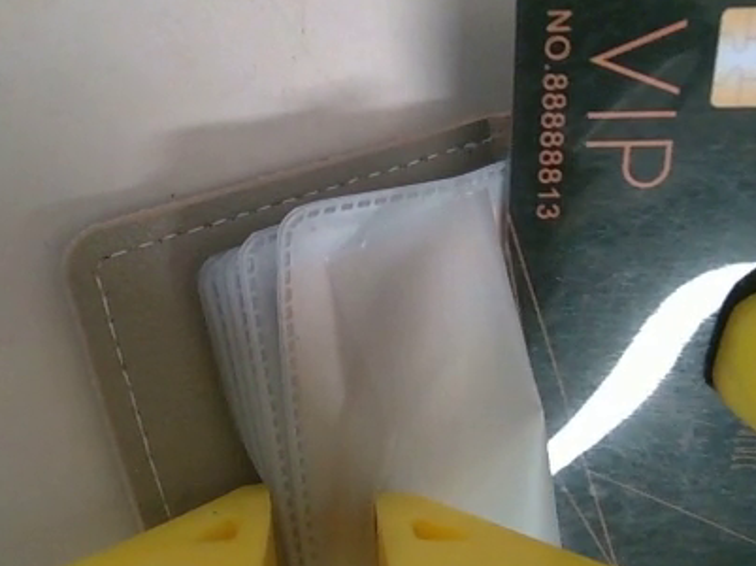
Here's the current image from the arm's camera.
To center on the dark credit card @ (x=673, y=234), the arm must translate right.
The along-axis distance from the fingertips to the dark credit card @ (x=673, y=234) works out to 11 millimeters.
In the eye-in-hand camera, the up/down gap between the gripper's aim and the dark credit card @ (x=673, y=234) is 36 millimeters up.
